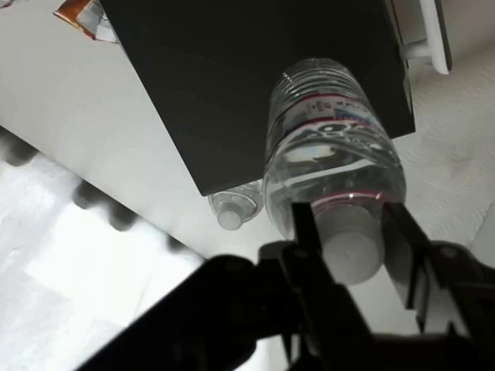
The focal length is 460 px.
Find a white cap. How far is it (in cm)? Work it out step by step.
Location: (353, 247)
Opposite edges: (343, 204), (360, 282)
Span in the image = sqrt((360 - 343)^2 + (282 - 204)^2) = 80 px
Real span ≈ 2.8 cm
Depth = focal length * real span / span in the image = 460 * 2.8 / 80 = 16.1 cm
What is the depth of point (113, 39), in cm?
48.7
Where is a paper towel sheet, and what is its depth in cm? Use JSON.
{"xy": [461, 153], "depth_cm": 58.6}
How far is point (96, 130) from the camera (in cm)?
59.0
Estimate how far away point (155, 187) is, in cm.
64.7
